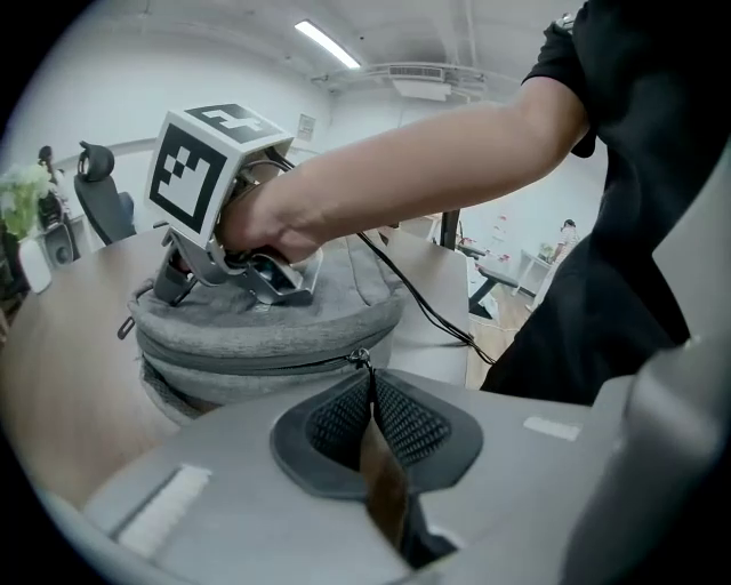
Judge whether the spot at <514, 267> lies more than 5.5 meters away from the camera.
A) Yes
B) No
B) No
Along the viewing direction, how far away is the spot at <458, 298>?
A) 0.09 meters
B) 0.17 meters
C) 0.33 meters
C) 0.33 meters
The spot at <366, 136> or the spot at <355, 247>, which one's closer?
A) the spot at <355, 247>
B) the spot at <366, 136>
A) the spot at <355, 247>
